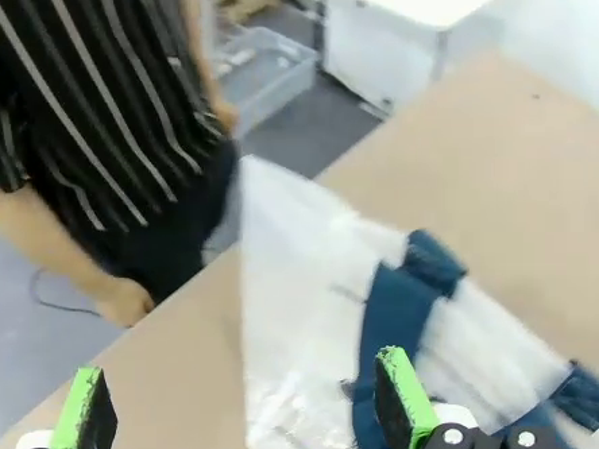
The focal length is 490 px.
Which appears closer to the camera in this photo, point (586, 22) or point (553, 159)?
point (553, 159)

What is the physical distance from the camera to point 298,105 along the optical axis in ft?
6.899

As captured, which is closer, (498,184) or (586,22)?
(498,184)

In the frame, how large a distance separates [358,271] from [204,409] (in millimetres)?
251

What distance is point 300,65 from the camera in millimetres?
2047

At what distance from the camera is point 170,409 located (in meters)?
0.462

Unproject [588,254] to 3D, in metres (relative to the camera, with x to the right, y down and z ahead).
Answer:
(0.392, 0.037, 0.581)

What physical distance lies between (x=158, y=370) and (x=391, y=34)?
165.4cm

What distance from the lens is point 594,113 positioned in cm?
75.1

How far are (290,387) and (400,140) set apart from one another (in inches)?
15.26

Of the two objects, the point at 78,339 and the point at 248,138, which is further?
the point at 248,138

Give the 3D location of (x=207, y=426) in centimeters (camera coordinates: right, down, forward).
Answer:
(-9.0, 20.2, 45.3)

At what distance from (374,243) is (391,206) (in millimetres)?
324

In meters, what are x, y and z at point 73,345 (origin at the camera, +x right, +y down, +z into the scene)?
(-0.737, 0.398, 1.450)

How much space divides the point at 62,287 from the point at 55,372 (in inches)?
12.56

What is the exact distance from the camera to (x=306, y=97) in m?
2.131

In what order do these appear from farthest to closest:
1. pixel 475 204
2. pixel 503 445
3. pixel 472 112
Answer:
1. pixel 472 112
2. pixel 475 204
3. pixel 503 445

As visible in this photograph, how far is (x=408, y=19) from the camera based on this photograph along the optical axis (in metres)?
0.927

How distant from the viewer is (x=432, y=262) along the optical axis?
0.286 metres

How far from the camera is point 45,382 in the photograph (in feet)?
4.503

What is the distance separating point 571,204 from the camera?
630mm

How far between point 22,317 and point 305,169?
119.7 centimetres

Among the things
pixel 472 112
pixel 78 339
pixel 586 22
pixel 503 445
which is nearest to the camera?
pixel 503 445
